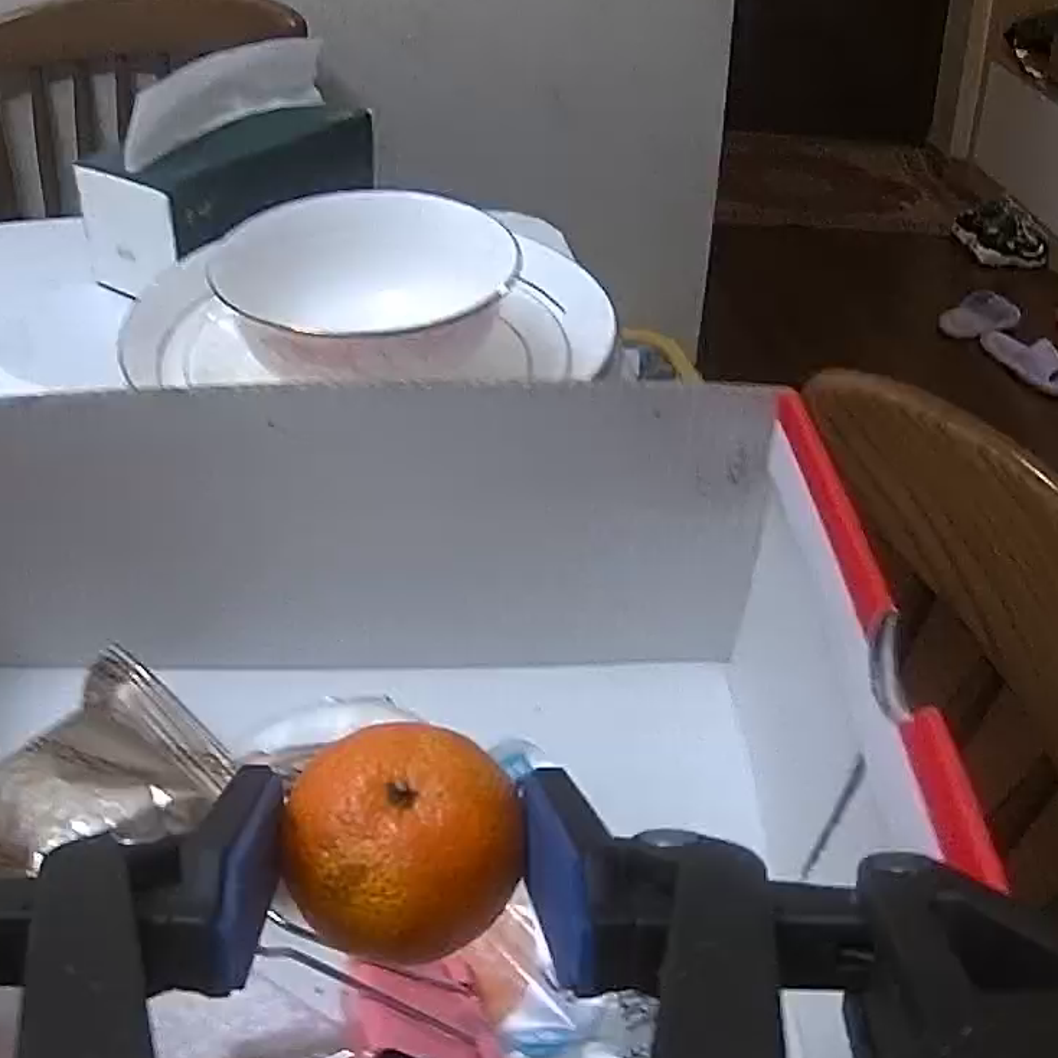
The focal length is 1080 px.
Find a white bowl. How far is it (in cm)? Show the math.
Position in the image: (338, 280)
Edge pixels: (211, 284), (515, 280)
Span in pixels = √((515 − 211)² + (284 − 280)²) = 304 px
Physical span ≈ 11.2 cm
Depth = focal length × physical span ÷ span in pixels = 1080 × 11.2 ÷ 304 = 39.8 cm
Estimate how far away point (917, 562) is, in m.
0.436
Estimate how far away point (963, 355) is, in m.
1.938
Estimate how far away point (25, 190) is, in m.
1.276
